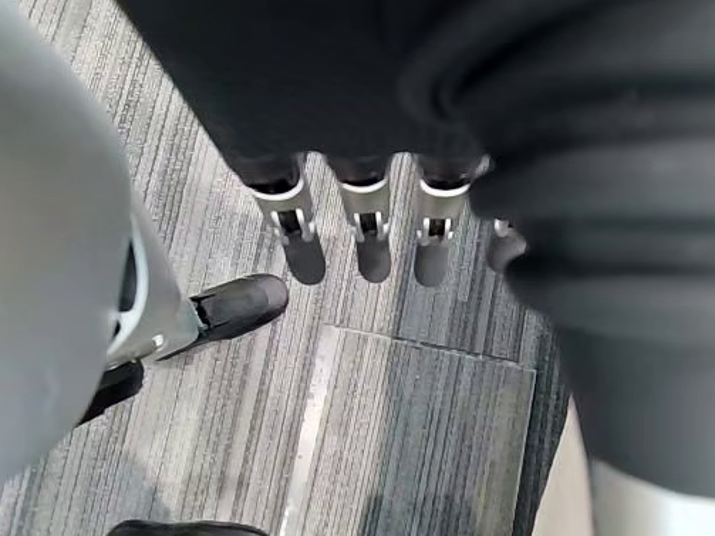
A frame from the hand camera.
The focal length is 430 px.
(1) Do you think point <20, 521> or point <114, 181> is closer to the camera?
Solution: Point <114, 181>.
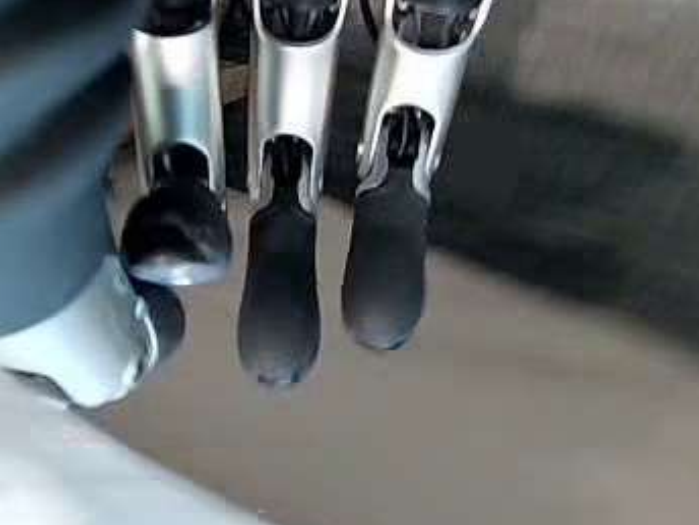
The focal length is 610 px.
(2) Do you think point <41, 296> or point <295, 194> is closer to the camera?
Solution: Point <41, 296>.
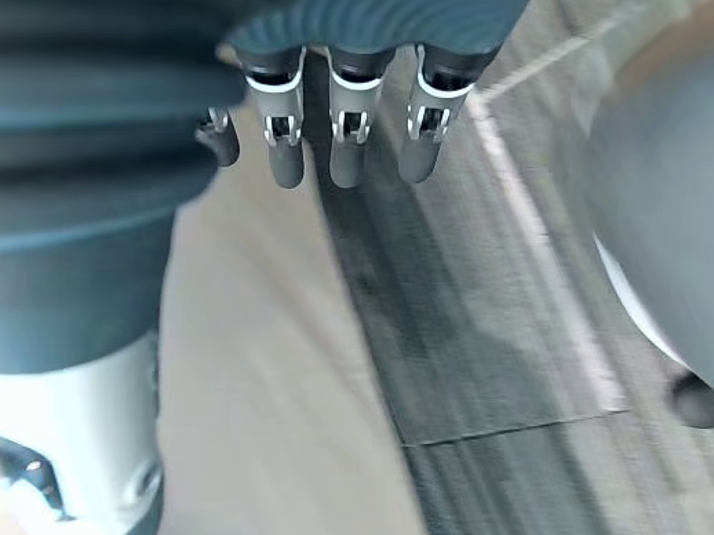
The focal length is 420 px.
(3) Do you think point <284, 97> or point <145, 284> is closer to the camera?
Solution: Point <145, 284>.
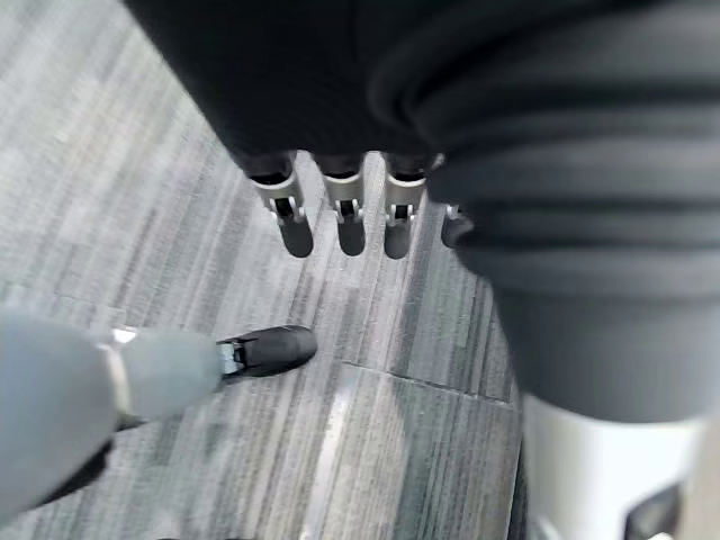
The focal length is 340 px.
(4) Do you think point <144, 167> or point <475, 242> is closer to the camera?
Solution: Point <475, 242>.
